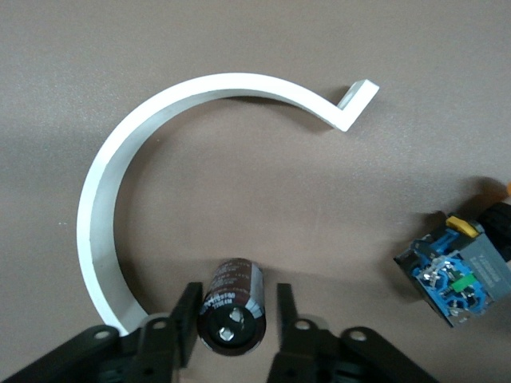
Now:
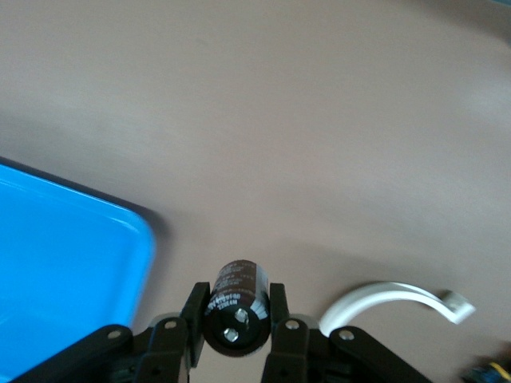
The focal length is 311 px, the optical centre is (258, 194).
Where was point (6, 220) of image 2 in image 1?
out of view
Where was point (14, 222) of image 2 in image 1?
out of view
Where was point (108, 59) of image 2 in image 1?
out of view
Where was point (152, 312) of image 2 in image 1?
out of view
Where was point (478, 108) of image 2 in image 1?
out of view
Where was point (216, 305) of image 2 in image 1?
moved
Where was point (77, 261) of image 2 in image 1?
out of view
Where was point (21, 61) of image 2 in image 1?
out of view
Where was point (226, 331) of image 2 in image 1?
moved
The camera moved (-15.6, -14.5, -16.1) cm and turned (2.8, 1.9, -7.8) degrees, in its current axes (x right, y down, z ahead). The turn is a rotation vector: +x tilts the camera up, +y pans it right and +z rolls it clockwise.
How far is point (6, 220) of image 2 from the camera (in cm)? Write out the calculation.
Match in image 1: out of view, so can't triangulate
Depth by eye ≈ 31.5 cm
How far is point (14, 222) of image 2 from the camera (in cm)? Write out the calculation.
Match in image 1: out of view, so can't triangulate
Depth by eye ≈ 31.5 cm
